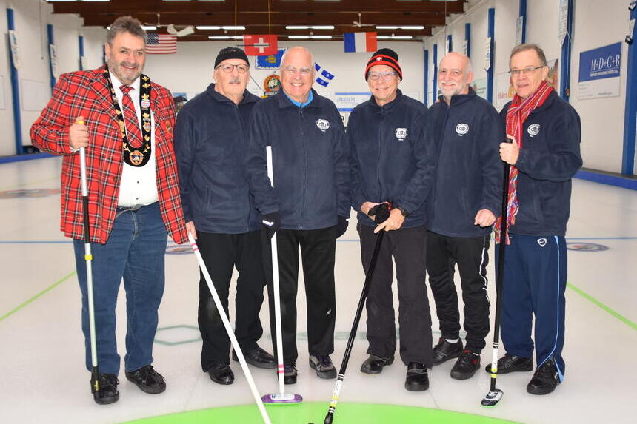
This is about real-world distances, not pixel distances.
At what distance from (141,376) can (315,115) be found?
155cm

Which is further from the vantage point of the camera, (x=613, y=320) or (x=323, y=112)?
(x=613, y=320)

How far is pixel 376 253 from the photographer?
114 inches

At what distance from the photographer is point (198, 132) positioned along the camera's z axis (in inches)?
117

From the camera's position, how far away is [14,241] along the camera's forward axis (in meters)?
6.50

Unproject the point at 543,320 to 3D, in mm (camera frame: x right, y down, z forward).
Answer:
(1096, 531, 2943)

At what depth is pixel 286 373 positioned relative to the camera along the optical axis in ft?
9.99

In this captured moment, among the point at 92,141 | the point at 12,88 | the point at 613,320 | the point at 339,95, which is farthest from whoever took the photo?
the point at 339,95

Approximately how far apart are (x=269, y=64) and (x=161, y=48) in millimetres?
4105

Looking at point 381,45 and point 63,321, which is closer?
point 63,321

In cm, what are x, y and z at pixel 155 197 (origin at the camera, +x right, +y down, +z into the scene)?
(-78, -7, 287)

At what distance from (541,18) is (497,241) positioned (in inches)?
525

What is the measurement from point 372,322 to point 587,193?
8236mm

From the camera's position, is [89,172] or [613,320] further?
[613,320]

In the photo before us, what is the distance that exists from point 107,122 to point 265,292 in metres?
2.39

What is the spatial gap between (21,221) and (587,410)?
711 centimetres

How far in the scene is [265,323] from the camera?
401 cm

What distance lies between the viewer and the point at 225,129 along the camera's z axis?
9.86 feet

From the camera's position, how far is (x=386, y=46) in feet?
86.9

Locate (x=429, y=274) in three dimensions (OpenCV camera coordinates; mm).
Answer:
(604, 337, 3270)

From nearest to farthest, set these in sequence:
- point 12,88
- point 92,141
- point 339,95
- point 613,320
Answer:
point 92,141, point 613,320, point 12,88, point 339,95

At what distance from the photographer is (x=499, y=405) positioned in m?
2.76

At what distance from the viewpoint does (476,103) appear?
9.75 ft
